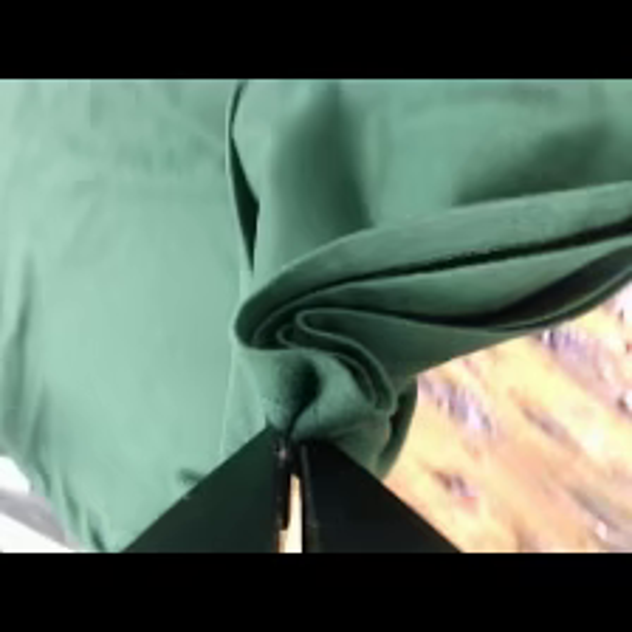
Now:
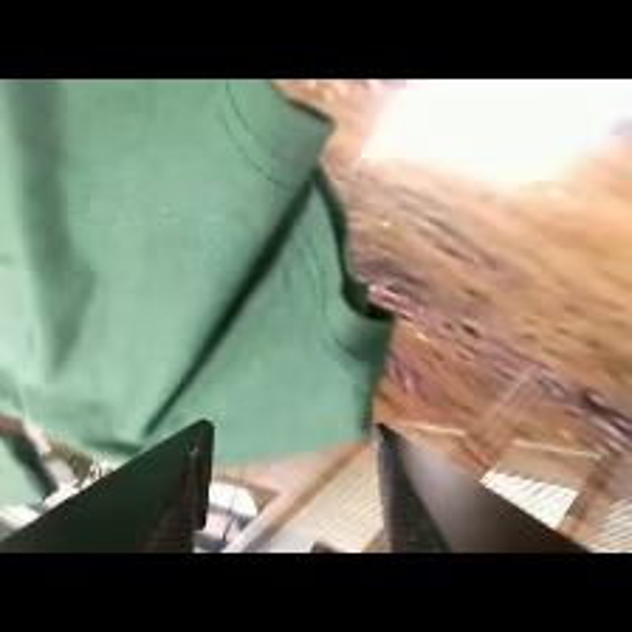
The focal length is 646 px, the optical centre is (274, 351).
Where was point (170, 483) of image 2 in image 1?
on the gripper
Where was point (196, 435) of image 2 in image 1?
on the gripper
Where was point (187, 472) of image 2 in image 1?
on the gripper
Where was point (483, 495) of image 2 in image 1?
on the gripper
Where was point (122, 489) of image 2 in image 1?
on the gripper
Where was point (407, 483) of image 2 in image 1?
on the gripper
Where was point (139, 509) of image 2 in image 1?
on the gripper
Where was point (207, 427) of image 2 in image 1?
on the gripper
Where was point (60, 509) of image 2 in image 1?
on the gripper
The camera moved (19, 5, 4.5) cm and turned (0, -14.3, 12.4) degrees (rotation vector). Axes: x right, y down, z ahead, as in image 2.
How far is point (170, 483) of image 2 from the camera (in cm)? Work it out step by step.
In image 1: it moves with the camera, so can't triangulate
Depth by eye ≈ 15.1 cm
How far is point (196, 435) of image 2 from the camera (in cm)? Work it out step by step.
In image 1: it moves with the camera, so can't triangulate
Depth by eye ≈ 18.0 cm
